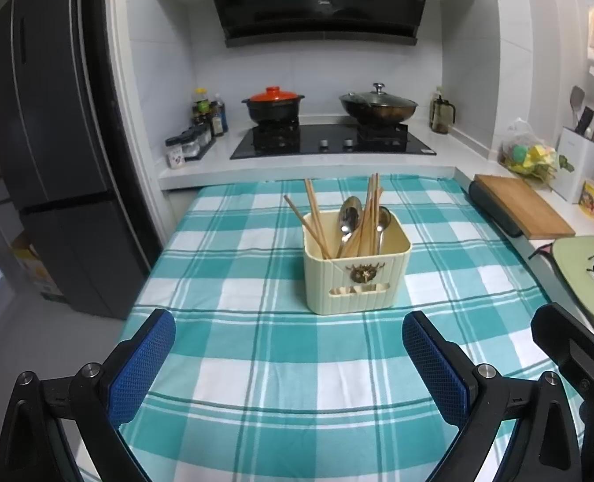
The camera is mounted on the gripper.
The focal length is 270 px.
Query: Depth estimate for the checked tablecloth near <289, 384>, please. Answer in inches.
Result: 13.5 inches.
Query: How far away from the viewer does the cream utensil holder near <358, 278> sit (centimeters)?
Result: 38.5 centimeters.
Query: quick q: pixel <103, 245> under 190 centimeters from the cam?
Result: Yep.
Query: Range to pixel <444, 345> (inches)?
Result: 3.1 inches.
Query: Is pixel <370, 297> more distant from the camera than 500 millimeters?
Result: Nope.
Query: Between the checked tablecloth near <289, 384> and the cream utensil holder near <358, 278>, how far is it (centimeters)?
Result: 18.0 centimeters.
